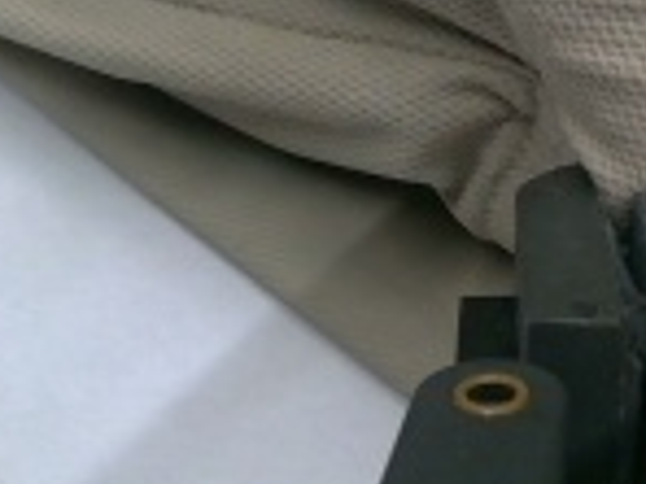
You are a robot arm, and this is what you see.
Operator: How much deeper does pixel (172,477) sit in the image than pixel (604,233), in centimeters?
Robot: 4.0
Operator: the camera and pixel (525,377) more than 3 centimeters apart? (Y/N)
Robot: Y
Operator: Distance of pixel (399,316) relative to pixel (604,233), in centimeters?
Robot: 5.5
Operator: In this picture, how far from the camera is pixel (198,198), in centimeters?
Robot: 15.4
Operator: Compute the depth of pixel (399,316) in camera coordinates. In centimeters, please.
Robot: 14.3
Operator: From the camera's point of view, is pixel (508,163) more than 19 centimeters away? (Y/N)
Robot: N
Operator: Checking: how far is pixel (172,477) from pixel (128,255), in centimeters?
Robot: 3.5
